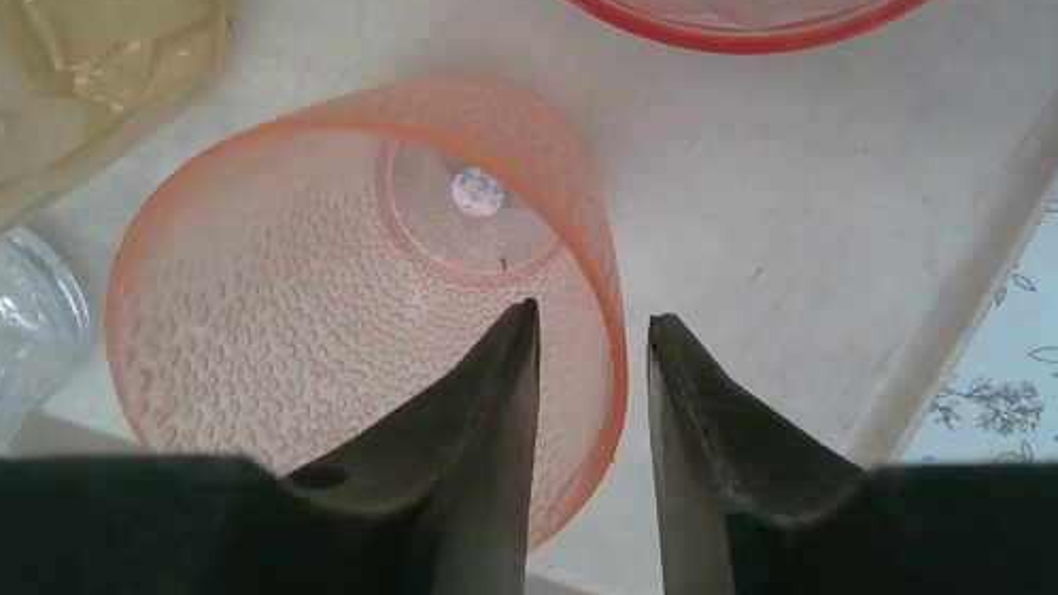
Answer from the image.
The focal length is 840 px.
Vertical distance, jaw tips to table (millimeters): 70
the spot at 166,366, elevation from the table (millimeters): 88
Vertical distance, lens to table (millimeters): 204
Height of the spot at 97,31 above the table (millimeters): 60
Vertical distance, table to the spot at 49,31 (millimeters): 73
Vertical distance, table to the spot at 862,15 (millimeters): 92
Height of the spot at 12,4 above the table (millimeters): 80
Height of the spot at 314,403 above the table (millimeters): 70
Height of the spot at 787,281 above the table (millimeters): 0
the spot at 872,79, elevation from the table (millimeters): 0
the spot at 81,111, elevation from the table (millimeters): 68
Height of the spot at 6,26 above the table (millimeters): 83
